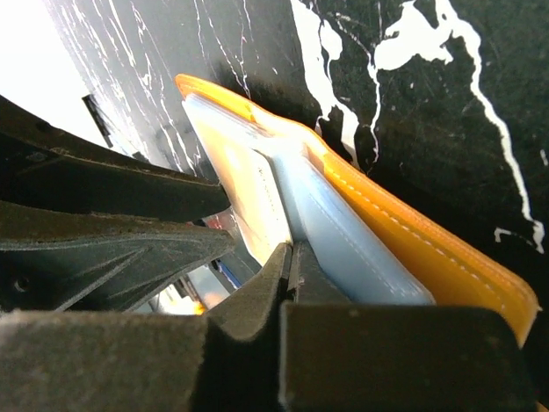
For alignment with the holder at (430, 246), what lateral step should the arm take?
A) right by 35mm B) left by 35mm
A
